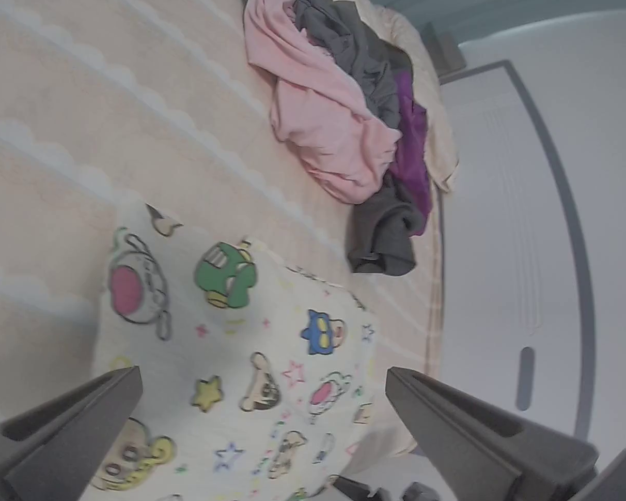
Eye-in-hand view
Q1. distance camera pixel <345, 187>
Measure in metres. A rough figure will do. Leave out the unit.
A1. 0.33

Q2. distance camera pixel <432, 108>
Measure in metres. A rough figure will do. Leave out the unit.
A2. 0.70

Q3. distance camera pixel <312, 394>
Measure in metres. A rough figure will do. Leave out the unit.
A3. 0.23

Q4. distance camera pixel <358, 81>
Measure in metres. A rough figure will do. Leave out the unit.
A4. 0.32

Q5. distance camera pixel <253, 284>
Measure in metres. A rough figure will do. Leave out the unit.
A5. 0.20

